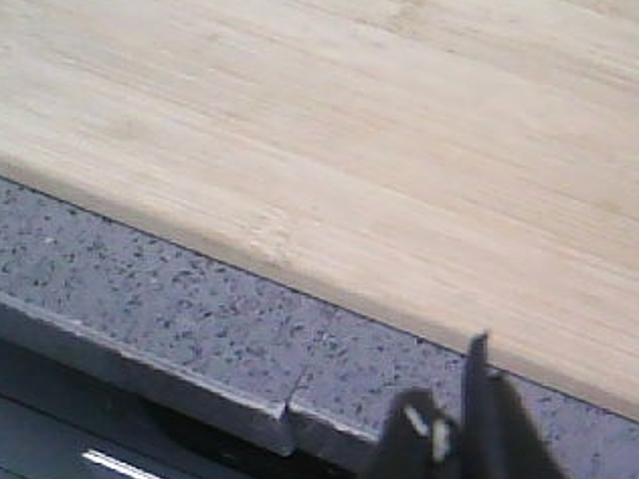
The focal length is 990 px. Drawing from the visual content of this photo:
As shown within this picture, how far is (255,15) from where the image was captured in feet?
1.28

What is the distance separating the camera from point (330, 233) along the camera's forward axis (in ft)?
1.11

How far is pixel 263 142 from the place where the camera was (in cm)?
35.7

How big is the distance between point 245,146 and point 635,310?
0.15m

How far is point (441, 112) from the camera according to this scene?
360 millimetres

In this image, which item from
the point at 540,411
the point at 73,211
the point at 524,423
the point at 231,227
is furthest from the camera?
the point at 73,211

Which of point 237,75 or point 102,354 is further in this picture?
point 237,75

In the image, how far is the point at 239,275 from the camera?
350mm

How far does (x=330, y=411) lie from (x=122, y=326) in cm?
7.5

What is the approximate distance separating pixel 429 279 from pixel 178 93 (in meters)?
0.12

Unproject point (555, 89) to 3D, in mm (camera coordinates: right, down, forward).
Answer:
(88, -56, 363)

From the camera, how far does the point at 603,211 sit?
0.34 meters

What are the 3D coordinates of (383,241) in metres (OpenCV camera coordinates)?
(0.021, 0.001, 0.334)

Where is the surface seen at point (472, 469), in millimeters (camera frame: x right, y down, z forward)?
(14, 22, 93)

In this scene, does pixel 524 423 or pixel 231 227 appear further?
pixel 231 227

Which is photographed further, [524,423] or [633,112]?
[633,112]

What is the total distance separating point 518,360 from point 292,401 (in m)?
0.07

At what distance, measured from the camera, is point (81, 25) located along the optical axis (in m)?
0.39

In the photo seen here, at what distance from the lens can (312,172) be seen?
35.0 centimetres

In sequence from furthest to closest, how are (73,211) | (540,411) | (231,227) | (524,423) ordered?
(73,211) → (231,227) → (540,411) → (524,423)

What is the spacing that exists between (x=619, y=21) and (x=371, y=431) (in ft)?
0.62

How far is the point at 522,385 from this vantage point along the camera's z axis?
322mm

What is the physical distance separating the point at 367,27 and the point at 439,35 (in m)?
0.03
